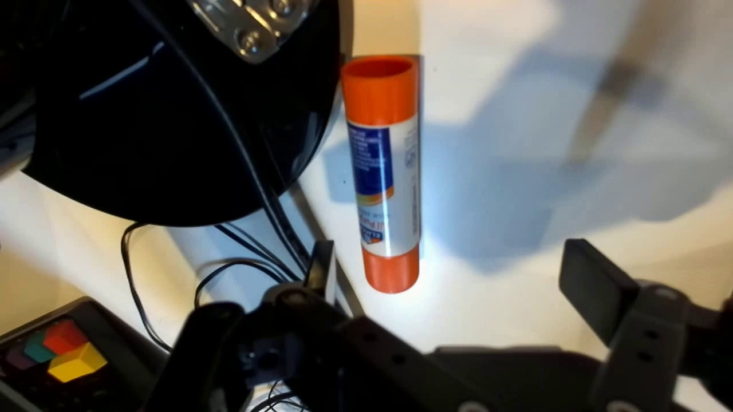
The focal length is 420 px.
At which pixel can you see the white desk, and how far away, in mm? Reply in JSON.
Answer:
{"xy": [487, 309], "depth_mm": 235}

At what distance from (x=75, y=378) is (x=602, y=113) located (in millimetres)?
330

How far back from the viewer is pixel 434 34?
0.489 feet

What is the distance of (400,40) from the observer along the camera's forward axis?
15.2cm

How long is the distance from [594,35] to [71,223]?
10.33 inches

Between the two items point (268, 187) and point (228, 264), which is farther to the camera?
point (228, 264)

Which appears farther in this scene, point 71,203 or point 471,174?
point 71,203

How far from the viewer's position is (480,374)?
89mm

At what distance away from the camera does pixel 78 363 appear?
259mm

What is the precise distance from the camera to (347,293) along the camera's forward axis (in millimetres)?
240

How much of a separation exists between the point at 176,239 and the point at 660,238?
23.9cm

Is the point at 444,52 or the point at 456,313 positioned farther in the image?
the point at 456,313

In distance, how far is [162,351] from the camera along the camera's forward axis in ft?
0.962

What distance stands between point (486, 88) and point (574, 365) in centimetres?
10.4

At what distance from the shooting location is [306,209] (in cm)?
20.5

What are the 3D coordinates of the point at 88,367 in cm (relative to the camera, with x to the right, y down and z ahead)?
(-17.4, 9.9, 26.1)

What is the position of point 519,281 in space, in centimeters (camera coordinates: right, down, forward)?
(7.8, 3.8, 21.8)

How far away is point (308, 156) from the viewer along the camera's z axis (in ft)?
0.555
